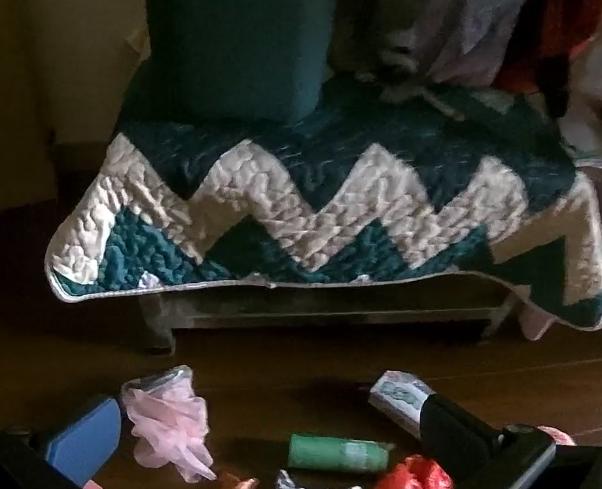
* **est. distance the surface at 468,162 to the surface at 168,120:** 35.3 cm
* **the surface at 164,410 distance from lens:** 59.8 cm
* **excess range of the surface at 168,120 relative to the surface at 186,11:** 10.5 cm
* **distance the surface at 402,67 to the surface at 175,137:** 29.5 cm
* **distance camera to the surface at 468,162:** 54.7 cm
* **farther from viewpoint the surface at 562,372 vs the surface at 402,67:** the surface at 562,372
